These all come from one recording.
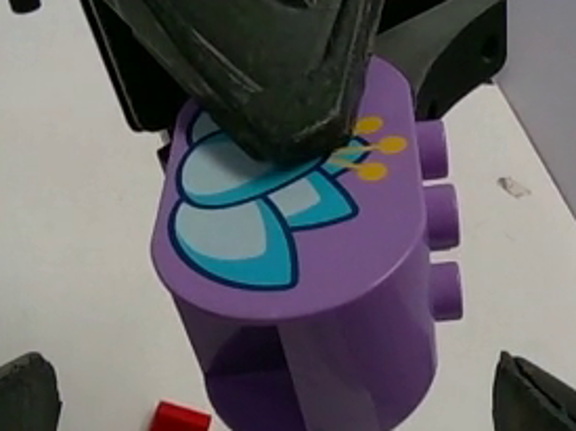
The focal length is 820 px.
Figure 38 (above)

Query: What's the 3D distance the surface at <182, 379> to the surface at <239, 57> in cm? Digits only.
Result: 39.2
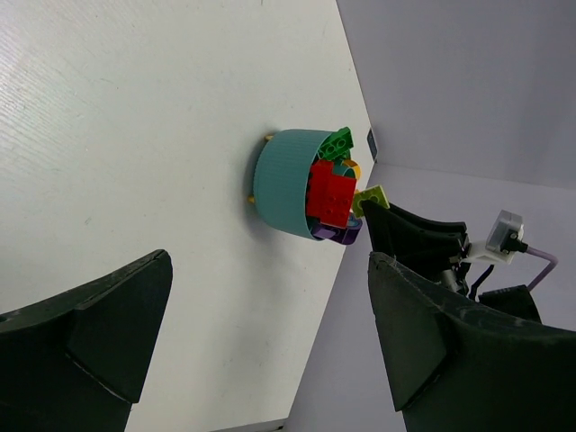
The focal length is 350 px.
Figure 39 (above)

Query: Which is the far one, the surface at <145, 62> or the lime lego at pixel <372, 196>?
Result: lime lego at pixel <372, 196>
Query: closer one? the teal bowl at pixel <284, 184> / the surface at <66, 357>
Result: surface at <66, 357>
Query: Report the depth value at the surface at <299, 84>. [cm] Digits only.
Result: 53.9
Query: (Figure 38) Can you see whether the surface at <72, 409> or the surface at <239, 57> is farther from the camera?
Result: surface at <72, 409>
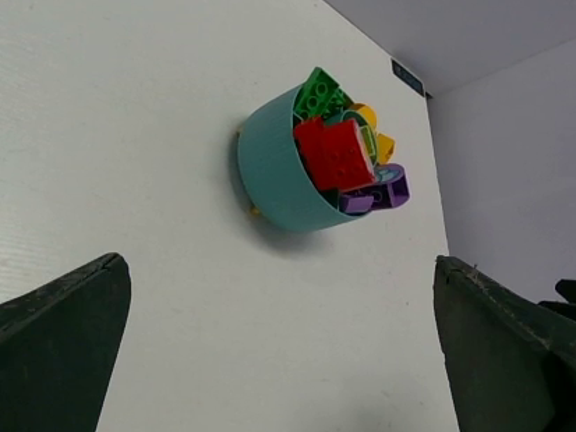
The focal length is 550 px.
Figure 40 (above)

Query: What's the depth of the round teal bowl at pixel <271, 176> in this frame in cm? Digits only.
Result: 52.2
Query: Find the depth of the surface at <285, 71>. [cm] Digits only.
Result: 68.4
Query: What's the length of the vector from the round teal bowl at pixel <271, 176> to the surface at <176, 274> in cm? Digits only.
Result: 12.7
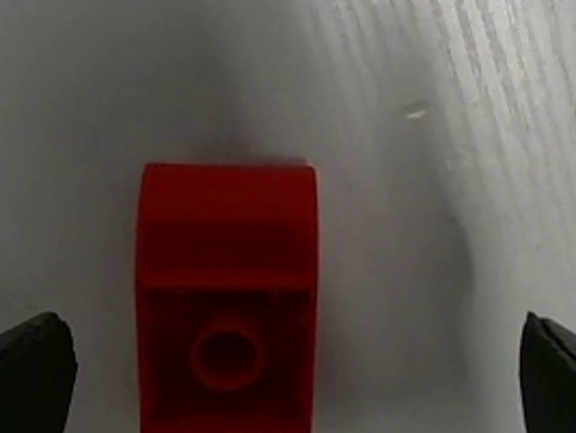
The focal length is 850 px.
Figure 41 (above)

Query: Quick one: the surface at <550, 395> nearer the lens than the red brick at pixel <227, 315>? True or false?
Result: True
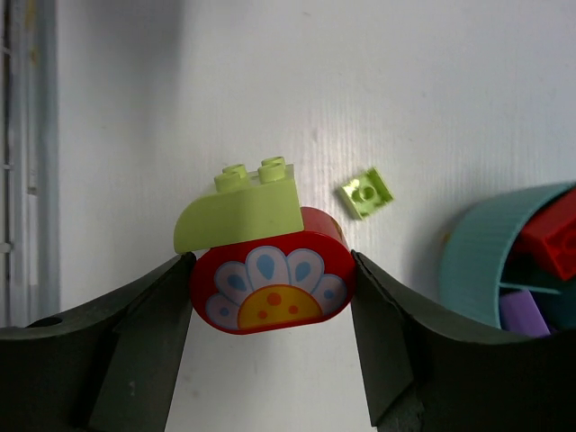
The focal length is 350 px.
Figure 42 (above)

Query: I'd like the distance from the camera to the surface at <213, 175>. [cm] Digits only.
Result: 28.9
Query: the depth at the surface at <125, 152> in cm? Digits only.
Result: 28.5
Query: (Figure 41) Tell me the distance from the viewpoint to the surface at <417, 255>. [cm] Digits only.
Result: 17.0
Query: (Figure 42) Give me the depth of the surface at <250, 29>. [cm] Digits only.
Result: 29.2
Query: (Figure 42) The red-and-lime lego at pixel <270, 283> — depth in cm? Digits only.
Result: 13.0
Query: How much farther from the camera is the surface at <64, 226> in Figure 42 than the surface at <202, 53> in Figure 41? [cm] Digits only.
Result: 12.6
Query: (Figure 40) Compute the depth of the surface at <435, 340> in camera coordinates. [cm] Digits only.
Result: 79.5
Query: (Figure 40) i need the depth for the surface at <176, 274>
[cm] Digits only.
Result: 48.1
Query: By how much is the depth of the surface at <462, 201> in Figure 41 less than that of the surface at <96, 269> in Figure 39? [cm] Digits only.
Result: 14.7
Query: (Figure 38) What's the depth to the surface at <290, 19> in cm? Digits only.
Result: 14.1
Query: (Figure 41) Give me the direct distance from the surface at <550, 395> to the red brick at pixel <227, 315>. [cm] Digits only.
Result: 5.7
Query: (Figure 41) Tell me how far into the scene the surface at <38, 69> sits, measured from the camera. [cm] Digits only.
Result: 15.6
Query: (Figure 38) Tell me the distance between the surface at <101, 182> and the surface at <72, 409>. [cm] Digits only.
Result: 19.1
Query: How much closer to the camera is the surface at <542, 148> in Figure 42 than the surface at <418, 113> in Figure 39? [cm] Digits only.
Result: 45.9
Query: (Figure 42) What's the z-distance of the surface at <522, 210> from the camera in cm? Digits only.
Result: 21.4
